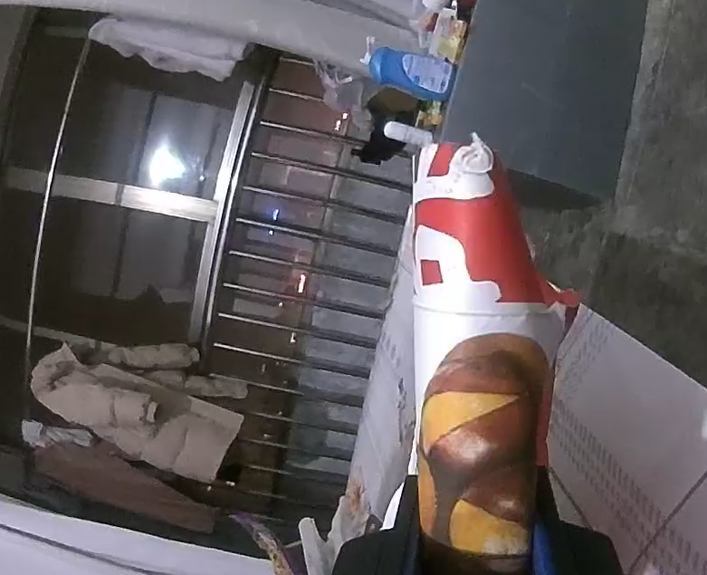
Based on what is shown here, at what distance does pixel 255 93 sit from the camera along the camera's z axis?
244.3cm

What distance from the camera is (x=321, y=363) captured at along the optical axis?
8.875ft

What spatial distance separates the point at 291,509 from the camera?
2.794 metres

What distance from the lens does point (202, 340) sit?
8.584 feet

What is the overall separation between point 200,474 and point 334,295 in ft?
3.429

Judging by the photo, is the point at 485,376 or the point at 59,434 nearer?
the point at 485,376

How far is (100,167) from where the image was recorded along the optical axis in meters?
2.572

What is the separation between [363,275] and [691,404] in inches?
98.76

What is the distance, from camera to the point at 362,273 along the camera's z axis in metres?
2.645

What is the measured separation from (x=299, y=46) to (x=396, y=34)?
25.5cm

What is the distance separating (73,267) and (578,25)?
254.1 cm

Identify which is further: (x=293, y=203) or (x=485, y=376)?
(x=293, y=203)

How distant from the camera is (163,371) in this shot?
238.4 cm

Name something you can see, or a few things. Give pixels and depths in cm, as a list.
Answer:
- grey cabinet (550, 64): 107.0 cm

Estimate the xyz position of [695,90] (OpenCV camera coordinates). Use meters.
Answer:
(0.611, -0.394, 0.853)

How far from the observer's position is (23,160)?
8.298 feet

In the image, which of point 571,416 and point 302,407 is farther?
point 302,407

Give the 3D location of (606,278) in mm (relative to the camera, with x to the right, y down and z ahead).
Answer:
(522, -27, 1078)
